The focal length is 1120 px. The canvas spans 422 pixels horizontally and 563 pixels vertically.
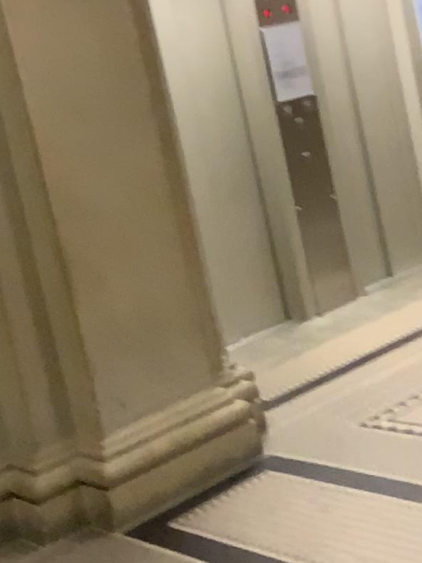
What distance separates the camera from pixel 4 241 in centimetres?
398

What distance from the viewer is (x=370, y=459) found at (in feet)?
13.5

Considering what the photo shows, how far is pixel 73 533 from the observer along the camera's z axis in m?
4.05

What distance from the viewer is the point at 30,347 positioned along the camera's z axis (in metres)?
4.07

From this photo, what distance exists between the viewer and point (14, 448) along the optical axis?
417 cm

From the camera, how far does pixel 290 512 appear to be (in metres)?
3.80

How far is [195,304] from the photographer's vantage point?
14.4ft

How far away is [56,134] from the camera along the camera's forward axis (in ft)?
12.8

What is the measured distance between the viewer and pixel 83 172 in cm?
398
